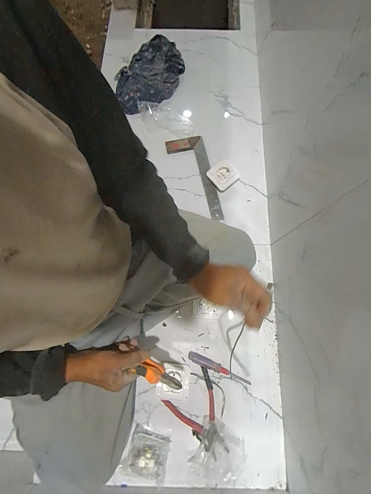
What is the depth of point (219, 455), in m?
0.478
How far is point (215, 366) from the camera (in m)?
0.535
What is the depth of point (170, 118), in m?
0.711
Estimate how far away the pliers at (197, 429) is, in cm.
51.2
